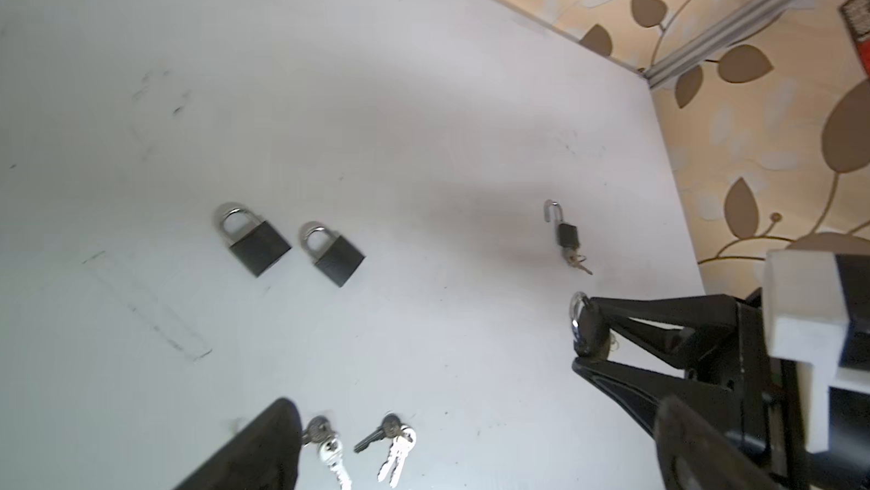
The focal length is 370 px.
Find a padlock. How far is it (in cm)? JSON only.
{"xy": [337, 260], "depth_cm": 30.8}
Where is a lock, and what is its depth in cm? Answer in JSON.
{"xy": [261, 245], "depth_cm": 27.9}
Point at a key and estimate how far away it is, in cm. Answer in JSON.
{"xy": [330, 450], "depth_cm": 27.4}
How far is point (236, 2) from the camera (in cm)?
33.5
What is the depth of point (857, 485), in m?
0.17
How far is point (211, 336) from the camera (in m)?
0.26
